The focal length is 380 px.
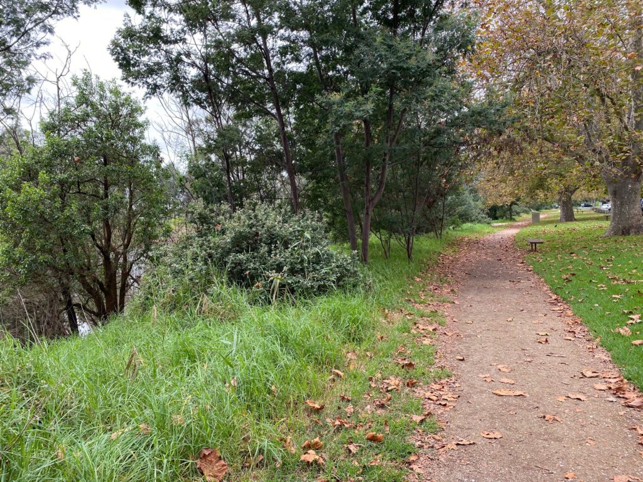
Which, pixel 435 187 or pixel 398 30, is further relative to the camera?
pixel 435 187

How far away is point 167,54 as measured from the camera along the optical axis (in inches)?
396

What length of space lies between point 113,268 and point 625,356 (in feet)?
37.4

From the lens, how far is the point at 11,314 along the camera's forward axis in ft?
32.3

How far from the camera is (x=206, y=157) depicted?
1254cm

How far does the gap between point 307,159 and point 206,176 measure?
3615mm

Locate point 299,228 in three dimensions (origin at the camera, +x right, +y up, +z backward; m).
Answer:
(-0.42, 0.24, -7.20)

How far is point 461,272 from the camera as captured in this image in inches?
417

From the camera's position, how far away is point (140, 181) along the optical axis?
10156 mm

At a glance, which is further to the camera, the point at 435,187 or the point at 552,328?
the point at 435,187

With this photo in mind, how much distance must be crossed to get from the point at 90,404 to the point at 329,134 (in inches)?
294

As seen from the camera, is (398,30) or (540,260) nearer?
(398,30)

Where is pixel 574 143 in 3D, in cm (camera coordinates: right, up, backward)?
(713, 275, -1070)

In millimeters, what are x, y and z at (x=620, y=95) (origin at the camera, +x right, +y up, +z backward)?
(7832, 3821, -9930)

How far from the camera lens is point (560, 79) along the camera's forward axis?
920 centimetres

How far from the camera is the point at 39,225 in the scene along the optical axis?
28.2 ft

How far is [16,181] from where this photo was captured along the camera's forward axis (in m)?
8.91

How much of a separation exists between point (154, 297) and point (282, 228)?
245 centimetres

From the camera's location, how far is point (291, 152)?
11.4m

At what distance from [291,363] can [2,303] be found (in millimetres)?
9094

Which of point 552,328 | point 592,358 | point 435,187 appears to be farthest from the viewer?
point 435,187

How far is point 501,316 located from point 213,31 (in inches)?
368

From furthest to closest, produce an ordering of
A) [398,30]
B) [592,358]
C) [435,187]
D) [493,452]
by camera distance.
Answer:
[435,187] → [398,30] → [592,358] → [493,452]
